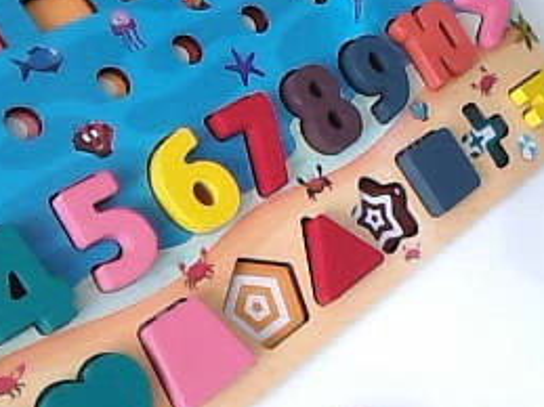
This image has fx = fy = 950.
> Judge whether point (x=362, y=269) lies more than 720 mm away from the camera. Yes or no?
no
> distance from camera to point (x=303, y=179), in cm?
41.4 cm
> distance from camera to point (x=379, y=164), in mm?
441 mm
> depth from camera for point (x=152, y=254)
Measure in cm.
35.7 cm
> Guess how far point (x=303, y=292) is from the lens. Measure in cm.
39.3 cm
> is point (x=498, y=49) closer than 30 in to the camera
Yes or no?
yes
